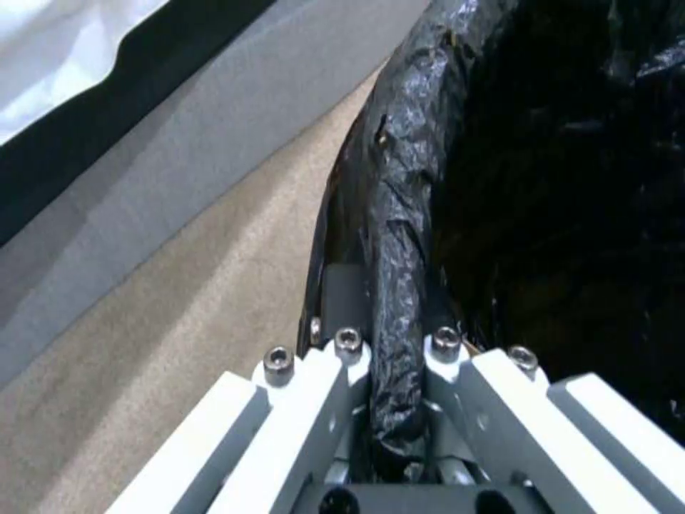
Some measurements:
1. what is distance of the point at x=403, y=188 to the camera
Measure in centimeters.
About 10.5 cm.
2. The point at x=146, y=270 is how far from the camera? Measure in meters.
Around 0.508 m.
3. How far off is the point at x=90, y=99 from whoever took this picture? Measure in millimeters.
Roughly 314 mm.
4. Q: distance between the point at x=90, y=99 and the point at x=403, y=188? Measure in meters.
Close to 0.336 m.
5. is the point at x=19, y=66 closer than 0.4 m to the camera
yes
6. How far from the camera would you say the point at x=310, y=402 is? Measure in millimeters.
It's roughly 76 mm from the lens.
